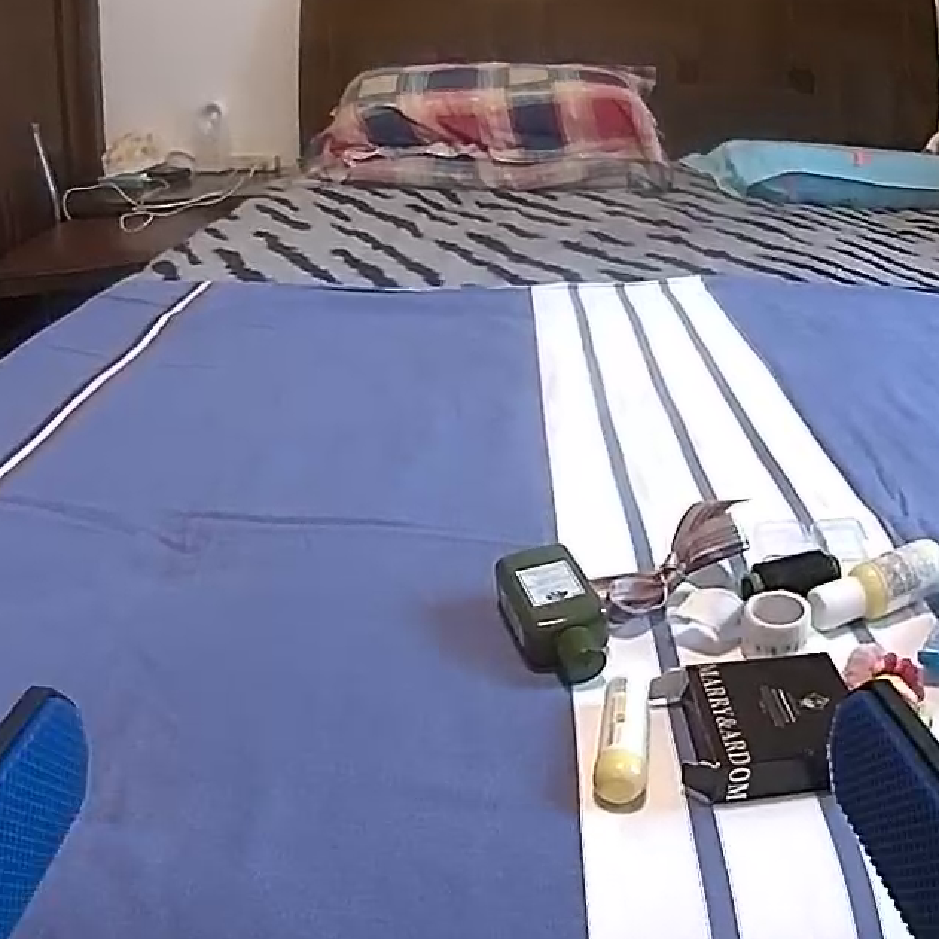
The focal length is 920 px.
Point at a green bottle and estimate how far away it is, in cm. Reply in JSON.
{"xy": [549, 607], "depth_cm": 42.8}
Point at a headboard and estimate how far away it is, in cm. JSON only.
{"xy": [756, 49], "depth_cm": 187.1}
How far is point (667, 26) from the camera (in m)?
1.873
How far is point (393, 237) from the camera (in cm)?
132.9
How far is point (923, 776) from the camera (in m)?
0.087
